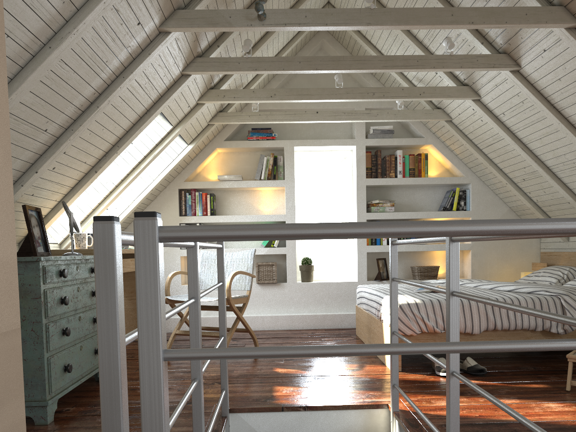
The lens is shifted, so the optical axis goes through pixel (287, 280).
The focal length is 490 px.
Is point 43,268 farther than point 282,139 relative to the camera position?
No

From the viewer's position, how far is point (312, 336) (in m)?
4.42

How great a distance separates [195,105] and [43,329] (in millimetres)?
2137

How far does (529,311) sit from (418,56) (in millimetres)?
2491

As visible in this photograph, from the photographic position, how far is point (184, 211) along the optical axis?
4823mm

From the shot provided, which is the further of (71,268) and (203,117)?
(203,117)

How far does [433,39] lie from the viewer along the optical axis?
3.54 metres

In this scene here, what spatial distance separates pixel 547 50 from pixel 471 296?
2.18 meters

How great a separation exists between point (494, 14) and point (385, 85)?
2.33m

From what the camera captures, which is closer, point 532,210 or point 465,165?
point 532,210

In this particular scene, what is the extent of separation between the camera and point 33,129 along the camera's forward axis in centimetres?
227

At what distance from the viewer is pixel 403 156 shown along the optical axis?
5023mm

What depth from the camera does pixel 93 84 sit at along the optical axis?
7.80 ft

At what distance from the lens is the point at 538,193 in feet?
13.8

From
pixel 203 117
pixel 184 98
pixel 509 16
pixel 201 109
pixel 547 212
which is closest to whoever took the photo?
pixel 509 16

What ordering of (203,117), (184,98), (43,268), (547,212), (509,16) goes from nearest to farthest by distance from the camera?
1. (43,268)
2. (509,16)
3. (184,98)
4. (203,117)
5. (547,212)

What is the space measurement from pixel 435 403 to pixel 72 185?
8.11 feet

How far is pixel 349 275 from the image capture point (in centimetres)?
508

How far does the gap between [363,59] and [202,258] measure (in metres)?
1.93

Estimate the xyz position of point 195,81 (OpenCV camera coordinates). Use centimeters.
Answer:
(-62, -134, 334)

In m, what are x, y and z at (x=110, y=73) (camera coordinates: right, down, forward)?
(-0.87, -1.01, 2.42)

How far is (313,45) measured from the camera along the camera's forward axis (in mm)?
4739

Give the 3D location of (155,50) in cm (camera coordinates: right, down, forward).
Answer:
(-67, -116, 250)
